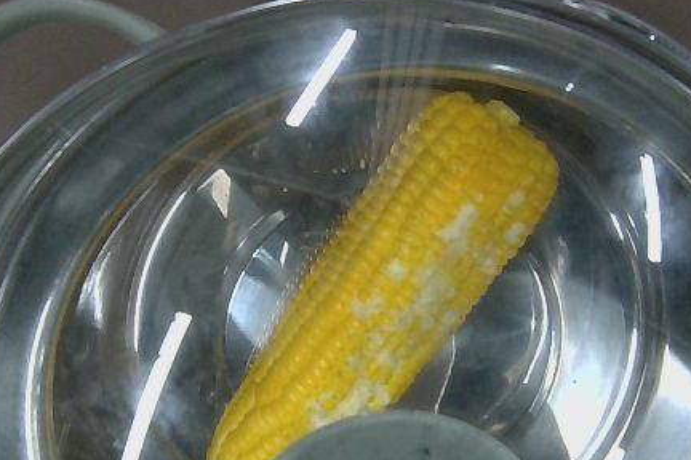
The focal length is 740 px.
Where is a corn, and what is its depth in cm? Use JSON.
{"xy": [461, 190], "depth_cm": 21.6}
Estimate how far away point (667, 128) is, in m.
0.188
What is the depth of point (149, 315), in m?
0.246
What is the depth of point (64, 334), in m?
0.205
